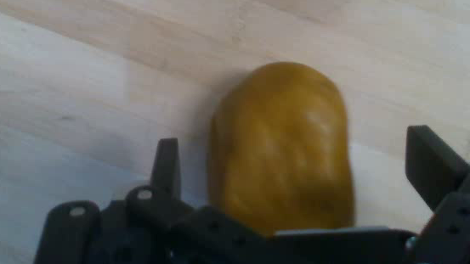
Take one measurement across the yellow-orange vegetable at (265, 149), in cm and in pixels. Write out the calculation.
True size ≈ 5.5 cm
Edge pixels: (208, 155), (348, 142)
Size in the image = √((348 − 208)² + (155 − 142)²) = 141 px
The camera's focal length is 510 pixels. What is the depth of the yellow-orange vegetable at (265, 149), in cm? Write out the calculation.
Depth = focal length × true size ÷ size in the image = 510 × 5.5 ÷ 141 = 19.9 cm
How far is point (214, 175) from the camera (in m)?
0.200
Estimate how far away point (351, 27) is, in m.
0.246
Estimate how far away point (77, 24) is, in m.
0.241
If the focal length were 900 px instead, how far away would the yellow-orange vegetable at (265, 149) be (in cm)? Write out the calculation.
Depth = focal length × true size ÷ size in the image = 900 × 5.5 ÷ 141 = 35.1 cm
